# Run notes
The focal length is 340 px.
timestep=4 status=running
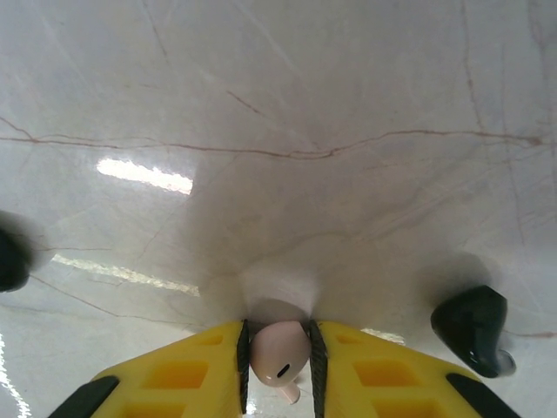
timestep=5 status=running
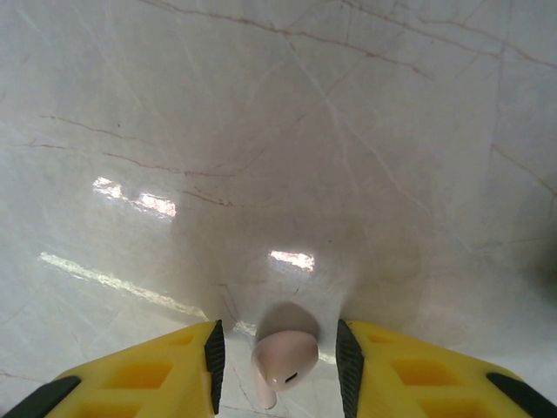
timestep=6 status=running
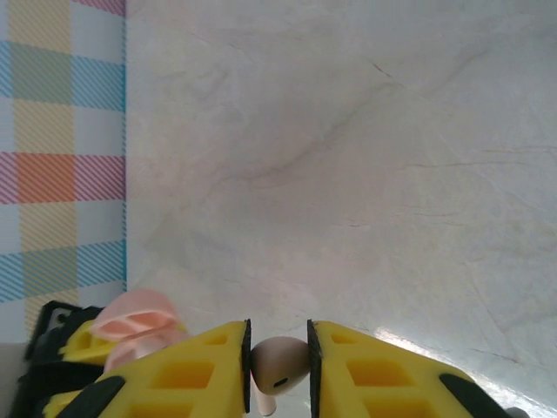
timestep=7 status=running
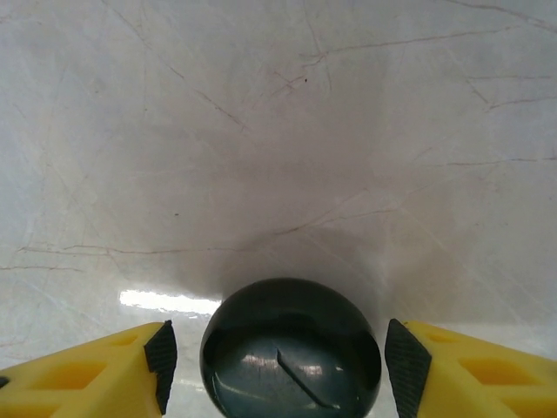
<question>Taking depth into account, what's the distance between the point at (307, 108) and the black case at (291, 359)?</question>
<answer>6.1 centimeters</answer>
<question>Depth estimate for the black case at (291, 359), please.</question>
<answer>8.3 centimeters</answer>
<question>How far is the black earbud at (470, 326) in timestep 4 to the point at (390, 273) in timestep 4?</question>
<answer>2.0 centimeters</answer>
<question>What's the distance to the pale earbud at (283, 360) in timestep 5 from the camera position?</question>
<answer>8.7 centimeters</answer>
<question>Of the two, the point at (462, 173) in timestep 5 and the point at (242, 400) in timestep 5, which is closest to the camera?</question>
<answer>the point at (462, 173) in timestep 5</answer>
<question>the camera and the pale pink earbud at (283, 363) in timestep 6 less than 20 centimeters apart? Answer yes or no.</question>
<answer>yes</answer>
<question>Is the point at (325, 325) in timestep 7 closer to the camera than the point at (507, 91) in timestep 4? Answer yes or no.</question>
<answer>no</answer>
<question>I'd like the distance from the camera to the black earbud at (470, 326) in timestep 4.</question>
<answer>7.4 centimeters</answer>
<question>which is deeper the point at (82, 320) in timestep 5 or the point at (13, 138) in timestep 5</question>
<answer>the point at (82, 320) in timestep 5</answer>
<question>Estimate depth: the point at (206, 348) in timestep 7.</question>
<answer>9.2 centimeters</answer>
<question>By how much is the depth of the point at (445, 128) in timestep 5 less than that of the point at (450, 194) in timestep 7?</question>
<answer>2.1 centimeters</answer>
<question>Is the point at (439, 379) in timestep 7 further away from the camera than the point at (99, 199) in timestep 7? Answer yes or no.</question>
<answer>no</answer>
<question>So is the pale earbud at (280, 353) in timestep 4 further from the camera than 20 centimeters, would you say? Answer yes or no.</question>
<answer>no</answer>
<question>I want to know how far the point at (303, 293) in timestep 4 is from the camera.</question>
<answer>8.4 centimeters</answer>
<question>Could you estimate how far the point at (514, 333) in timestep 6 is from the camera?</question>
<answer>18.9 centimeters</answer>
